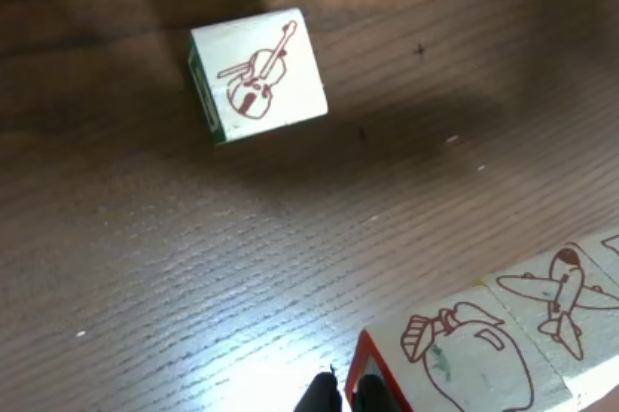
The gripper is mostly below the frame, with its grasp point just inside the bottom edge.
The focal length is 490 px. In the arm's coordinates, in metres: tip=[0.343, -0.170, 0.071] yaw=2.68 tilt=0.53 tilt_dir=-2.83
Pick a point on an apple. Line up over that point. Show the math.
Apple: at (473, 369)
Spot straight below the gripper: (257, 303)
Offset right in the image: about 0.019 m
Offset up in the image: about 0.008 m, after correcting for the viewing angle (in raw pixels, the point is below the landing spot)
Image right, in the arm's axes = (cos(yaw), sin(yaw)) = (cos(2.68), sin(2.68)) = (-0.895, 0.445)
Image up, in the arm's axes = (-sin(yaw), cos(yaw)) = (-0.445, -0.895)
Move = offset right * image right + offset up * image up = 0.019 * (-0.895, 0.445) + 0.008 * (-0.445, -0.895) = (-0.021, 0.001) m
Goal = tip + move = (0.343, -0.170) + (-0.021, 0.001) = (0.322, -0.169) m
Length of the move = sqrt((-0.021)^2 + 0.001^2) = 0.021 m
Lined up before the move (within 0.02 m)? 0.021 >= 0.02, so no
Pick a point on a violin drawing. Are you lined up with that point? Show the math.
Violin drawing: at (259, 75)
Spot straight below the gripper: (257, 303)
Offset right in the image: about -0.006 m
Offset up in the image: about 0.071 m
Image right, in the arm's axes = (cos(yaw), sin(yaw)) = (cos(2.68), sin(2.68)) = (-0.895, 0.445)
Image up, in the arm's axes = (-sin(yaw), cos(yaw)) = (-0.445, -0.895)
Move = offset right * image right + offset up * image up = -0.006 * (-0.895, 0.445) + 0.071 * (-0.445, -0.895) = (-0.026, -0.066) m
Goal = tip + move = (0.343, -0.170) + (-0.026, -0.066) = (0.317, -0.236) m
Length of the move = sqrt((-0.026)^2 + (-0.066)^2) = 0.071 m
Lined up (within 0.02 m)? 0.071 >= 0.02, so no
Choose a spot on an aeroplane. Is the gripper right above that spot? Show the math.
Aeroplane: at (561, 301)
Spot straight below the gripper: (257, 303)
Offset right in the image: about 0.045 m
Offset up in the image: about 0.018 m
Image right, in the arm's axes = (cos(yaw), sin(yaw)) = (cos(2.68), sin(2.68)) = (-0.895, 0.445)
Image up, in the arm's axes = (-sin(yaw), cos(yaw)) = (-0.445, -0.895)
Move = offset right * image right + offset up * image up = 0.045 * (-0.895, 0.445) + 0.018 * (-0.445, -0.895) = (-0.048, 0.004) m
Goal = tip + move = (0.343, -0.170) + (-0.048, 0.004) = (0.295, -0.166) m
Length of the move = sqrt((-0.048)^2 + 0.004^2) = 0.048 m
Lined up (within 0.02 m)? 0.048 >= 0.02, so no
